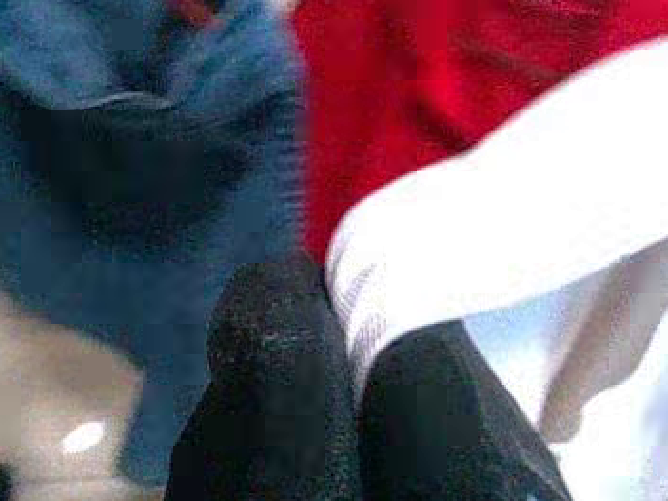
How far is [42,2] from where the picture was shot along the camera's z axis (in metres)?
0.424

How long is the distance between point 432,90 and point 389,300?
0.464 meters

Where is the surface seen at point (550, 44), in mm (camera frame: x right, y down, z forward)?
(136, -130, 497)

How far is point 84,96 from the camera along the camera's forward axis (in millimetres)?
394

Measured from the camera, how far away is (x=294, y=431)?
0.064 m

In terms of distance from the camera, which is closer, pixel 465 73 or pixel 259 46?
pixel 259 46

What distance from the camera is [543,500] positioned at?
0.063 metres

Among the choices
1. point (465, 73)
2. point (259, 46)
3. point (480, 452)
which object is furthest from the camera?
point (465, 73)

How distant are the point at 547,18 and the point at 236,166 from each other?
0.739ft

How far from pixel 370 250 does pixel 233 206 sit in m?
0.355

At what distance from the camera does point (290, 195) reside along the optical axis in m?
0.412

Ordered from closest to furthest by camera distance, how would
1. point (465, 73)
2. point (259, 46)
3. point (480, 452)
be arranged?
point (480, 452) < point (259, 46) < point (465, 73)

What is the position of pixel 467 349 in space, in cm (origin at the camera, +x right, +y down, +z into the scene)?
(1.2, 0.9, 7.3)

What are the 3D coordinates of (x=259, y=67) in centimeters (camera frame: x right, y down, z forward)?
(-3.7, -9.0, 37.8)

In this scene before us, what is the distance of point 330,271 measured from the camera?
8.5 cm

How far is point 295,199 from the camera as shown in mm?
413

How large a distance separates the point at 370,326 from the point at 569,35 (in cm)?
45.8

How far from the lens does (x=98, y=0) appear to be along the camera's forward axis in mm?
432

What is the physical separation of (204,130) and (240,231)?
0.220 feet

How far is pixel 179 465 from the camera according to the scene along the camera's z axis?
0.227ft

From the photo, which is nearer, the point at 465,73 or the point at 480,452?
the point at 480,452

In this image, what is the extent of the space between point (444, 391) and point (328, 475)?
1.3 centimetres
